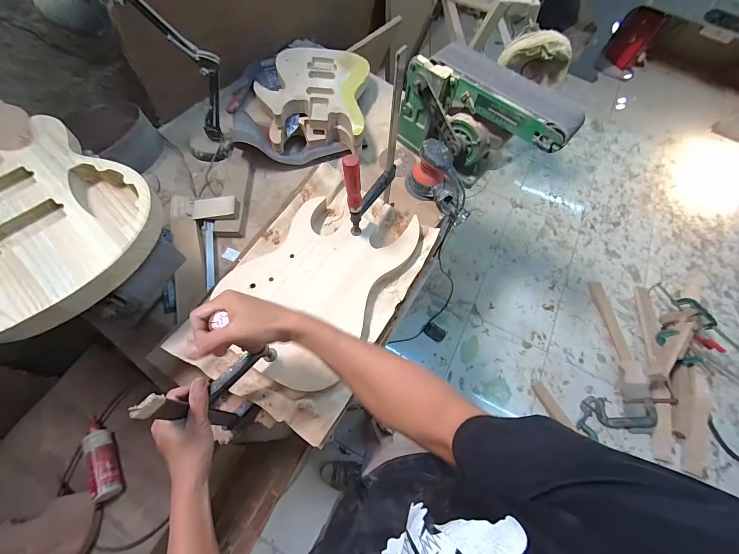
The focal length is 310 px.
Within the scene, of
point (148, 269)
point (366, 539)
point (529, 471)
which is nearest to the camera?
point (529, 471)

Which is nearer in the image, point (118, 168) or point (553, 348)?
point (118, 168)

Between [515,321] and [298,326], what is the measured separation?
4.731 ft

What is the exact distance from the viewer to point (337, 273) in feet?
2.109

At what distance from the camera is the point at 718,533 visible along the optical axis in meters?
0.150

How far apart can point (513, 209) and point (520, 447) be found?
1770mm

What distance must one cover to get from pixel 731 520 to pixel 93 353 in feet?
4.731

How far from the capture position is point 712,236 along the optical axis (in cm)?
178.5

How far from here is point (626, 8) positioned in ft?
6.153

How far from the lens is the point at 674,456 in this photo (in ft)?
4.524

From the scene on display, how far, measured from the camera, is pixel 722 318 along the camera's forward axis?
5.892 ft

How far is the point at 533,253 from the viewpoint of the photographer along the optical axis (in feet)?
5.570

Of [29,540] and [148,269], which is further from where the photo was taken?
[29,540]

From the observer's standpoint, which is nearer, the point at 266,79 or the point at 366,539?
the point at 366,539

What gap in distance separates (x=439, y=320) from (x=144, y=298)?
1.226 meters

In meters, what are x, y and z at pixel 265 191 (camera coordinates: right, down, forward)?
(-0.304, -0.249, 0.913)

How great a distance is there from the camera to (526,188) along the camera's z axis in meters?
1.871

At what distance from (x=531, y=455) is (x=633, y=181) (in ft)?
7.856

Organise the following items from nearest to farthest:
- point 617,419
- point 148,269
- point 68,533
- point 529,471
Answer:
point 529,471, point 148,269, point 68,533, point 617,419

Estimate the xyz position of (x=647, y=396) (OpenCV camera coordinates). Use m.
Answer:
(1.242, 0.533, 1.396)

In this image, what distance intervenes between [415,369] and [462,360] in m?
1.168

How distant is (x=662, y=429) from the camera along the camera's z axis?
1.374m

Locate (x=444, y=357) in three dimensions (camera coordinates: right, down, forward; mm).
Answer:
(348, 375, 1450)
